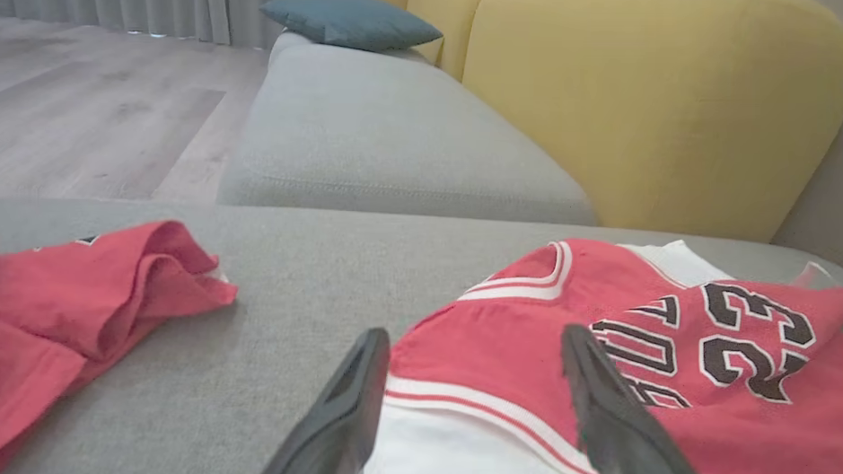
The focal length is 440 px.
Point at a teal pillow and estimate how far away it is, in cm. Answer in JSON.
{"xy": [352, 21], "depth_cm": 142.2}
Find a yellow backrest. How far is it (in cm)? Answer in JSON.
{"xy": [660, 95], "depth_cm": 64.4}
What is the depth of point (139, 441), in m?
0.184
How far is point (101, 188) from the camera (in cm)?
107.4
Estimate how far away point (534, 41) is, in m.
1.020
